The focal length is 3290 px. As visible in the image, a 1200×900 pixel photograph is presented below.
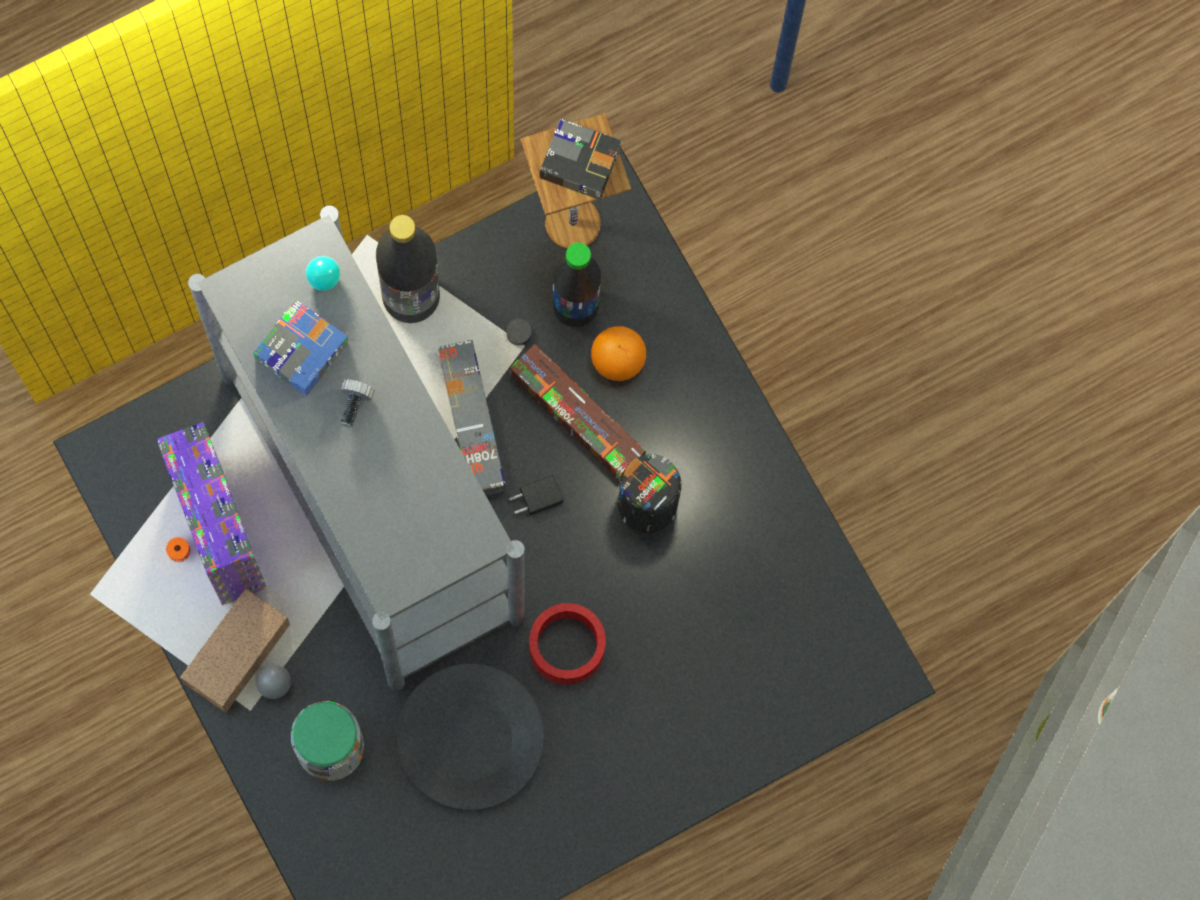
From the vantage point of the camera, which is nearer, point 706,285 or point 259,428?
point 259,428

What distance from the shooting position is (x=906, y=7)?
17.623ft

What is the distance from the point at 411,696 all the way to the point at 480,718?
9.2 centimetres

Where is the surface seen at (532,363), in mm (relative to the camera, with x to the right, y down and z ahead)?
(-87, -112, 4239)

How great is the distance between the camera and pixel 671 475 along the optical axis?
4107 millimetres

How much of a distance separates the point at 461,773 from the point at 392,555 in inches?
18.95

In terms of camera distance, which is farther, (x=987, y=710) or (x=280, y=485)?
(x=987, y=710)

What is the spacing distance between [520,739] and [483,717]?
0.181 feet

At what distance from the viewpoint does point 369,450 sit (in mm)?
3793

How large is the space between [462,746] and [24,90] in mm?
981

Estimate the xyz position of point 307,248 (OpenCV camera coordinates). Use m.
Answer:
(-0.342, -0.236, 3.848)

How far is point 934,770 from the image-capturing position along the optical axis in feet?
16.677

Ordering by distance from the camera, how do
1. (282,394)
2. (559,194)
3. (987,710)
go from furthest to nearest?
(987,710)
(559,194)
(282,394)

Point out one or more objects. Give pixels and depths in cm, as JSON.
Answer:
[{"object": "plate", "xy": [470, 736], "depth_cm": 415.8}, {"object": "bottle", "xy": [408, 271], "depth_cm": 408.4}]

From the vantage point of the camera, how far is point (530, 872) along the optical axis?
4124mm

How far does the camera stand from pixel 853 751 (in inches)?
200.28

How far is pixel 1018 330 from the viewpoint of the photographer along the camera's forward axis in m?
5.249

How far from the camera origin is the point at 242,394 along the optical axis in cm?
423.9
